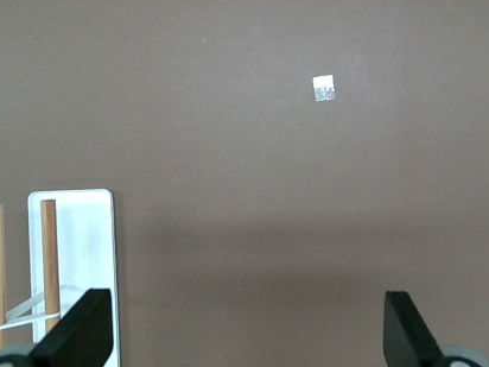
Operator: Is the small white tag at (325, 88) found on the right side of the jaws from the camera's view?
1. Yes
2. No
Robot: 1. Yes
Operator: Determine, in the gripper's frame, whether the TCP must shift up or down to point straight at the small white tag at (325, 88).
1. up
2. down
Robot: 1. up
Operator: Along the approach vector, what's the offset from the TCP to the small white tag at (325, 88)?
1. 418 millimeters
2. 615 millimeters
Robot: 1. 418 millimeters
